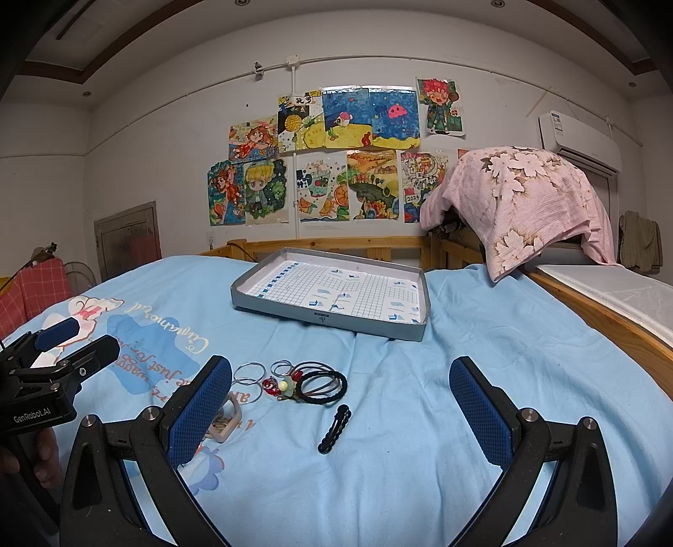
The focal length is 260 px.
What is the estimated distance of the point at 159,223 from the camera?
1404 mm

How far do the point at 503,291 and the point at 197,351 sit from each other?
21.53 inches

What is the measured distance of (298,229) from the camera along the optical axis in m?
1.33

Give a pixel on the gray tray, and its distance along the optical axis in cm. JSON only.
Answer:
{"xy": [320, 314], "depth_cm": 40.4}

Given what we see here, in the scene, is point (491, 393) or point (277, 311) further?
point (277, 311)

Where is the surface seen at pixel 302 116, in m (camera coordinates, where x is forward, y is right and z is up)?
(1.158, -0.193, 0.888)

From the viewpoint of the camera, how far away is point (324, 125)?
3.818 feet

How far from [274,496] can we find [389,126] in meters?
1.42

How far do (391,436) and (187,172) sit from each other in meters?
1.68

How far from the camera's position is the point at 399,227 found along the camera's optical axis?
4.205 ft

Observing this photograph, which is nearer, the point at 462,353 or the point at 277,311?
the point at 462,353

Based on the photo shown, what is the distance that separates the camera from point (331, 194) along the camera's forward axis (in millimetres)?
1268

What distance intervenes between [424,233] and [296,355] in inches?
43.60

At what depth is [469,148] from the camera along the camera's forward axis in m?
1.12

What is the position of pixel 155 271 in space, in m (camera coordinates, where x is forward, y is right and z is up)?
(0.520, -0.450, 0.029)

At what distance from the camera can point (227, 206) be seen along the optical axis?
4.373ft

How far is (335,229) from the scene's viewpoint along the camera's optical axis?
131.8 centimetres

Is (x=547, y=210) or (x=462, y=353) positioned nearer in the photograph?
(x=462, y=353)

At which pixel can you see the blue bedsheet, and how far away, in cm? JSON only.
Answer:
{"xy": [421, 421], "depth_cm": 21.4}
